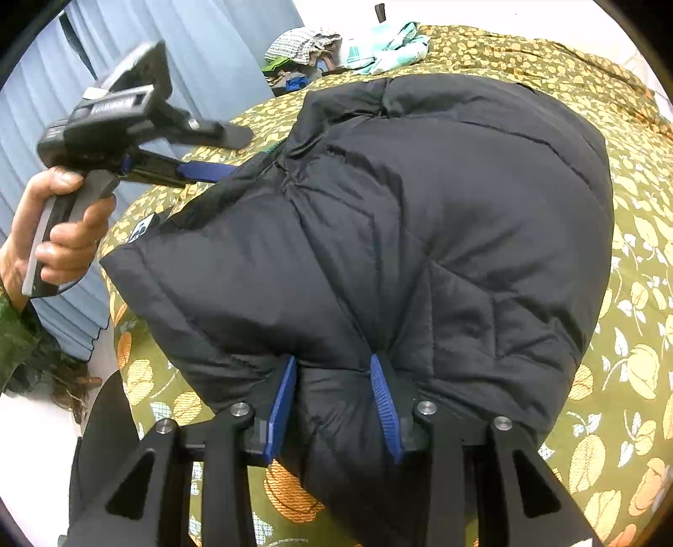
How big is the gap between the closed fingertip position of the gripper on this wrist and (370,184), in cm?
10.0

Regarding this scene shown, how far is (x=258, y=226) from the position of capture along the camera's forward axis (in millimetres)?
136

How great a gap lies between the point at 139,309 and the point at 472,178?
19.6cm

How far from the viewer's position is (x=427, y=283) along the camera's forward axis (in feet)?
0.40

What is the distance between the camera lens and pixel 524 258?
4.23 inches

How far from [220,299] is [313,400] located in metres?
0.06

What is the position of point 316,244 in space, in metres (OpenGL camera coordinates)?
(-0.009, 0.025, -0.132)

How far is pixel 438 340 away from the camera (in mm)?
115

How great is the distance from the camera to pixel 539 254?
104 millimetres

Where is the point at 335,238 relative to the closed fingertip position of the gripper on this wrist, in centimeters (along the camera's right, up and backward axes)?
(0.0, 6.4, -0.2)

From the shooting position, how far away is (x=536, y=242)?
105mm

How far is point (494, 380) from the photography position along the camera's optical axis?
0.323ft

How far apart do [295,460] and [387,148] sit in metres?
0.18

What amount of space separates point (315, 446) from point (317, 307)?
66 mm

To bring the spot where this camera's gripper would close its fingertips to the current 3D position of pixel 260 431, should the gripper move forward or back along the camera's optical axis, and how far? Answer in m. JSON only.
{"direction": "back", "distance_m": 0.054}

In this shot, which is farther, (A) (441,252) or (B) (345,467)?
(A) (441,252)

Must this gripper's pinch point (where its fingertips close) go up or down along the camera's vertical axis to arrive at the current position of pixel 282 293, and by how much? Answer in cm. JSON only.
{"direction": "up", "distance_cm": 3.6}

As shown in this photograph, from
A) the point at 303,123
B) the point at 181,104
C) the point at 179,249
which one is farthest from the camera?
the point at 181,104

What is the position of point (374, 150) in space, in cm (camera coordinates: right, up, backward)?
(2.5, 8.8, -14.3)

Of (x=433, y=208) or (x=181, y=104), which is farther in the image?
(x=181, y=104)

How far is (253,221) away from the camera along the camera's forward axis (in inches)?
5.43

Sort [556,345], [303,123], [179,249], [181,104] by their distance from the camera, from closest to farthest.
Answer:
[556,345], [179,249], [303,123], [181,104]

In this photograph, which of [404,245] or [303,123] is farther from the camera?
[303,123]

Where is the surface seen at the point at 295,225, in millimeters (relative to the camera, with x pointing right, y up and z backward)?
(-21, 36, -138)

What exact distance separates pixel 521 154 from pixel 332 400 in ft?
0.63

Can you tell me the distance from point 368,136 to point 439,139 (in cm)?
4.8

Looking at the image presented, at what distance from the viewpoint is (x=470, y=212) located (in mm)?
120
